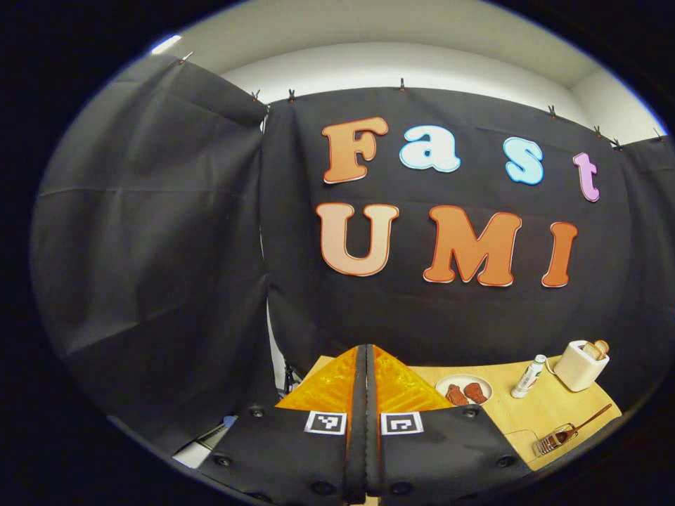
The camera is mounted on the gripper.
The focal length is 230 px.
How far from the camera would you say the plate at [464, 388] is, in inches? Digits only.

19.5

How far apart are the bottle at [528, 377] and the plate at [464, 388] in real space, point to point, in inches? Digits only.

8.5

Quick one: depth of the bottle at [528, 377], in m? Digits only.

0.354

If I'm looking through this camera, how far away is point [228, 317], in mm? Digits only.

784

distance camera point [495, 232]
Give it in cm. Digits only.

63.0

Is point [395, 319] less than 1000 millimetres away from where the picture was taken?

yep

